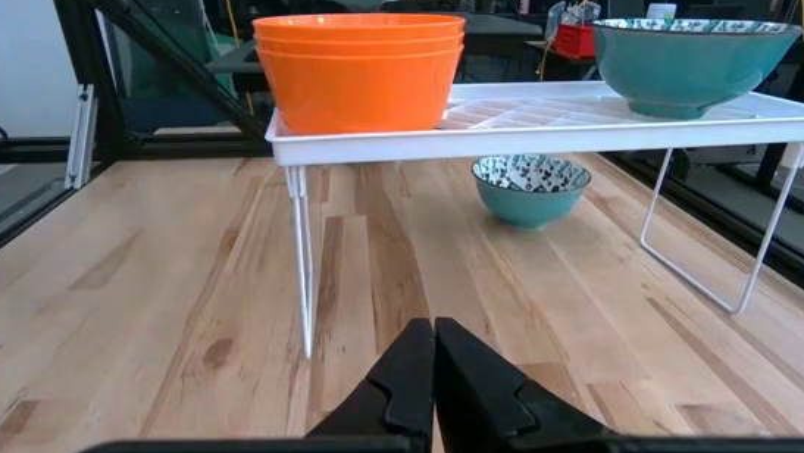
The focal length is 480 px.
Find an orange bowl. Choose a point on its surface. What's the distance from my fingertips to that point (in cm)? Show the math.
Where the fingertips would meet: pixel (437, 338), depth: about 10.9 cm
Orange bowl: pixel (341, 94), depth: about 25.8 cm
Ahead = object depth - fingertip depth = 25.8 - 10.9 = 14.9 cm
Right of the fingertips: about -3.7 cm
Down from the fingertips: about -10.7 cm
Total distance = sqrt(ahead^2 + right^2 + down^2) = sqrt(14.9^2 + (-3.7)^2 + (-10.7)^2) = 18.7 cm
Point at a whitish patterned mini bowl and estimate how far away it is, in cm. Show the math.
Pixel: (540, 196)
Edges: (478, 191), (582, 191)
Size in the image = 582 - 478 = 104 px
Actual size: about 9.9 cm
Distance from the camera = focal length * actual size / size in the image = 480 * 9.9 / 104 = 45.7 cm
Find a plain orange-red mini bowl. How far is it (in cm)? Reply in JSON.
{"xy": [400, 47], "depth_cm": 24.4}
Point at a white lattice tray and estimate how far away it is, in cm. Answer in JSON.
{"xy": [504, 116], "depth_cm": 32.8}
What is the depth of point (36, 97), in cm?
226.8
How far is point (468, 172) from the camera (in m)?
0.650
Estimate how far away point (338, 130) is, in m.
0.275
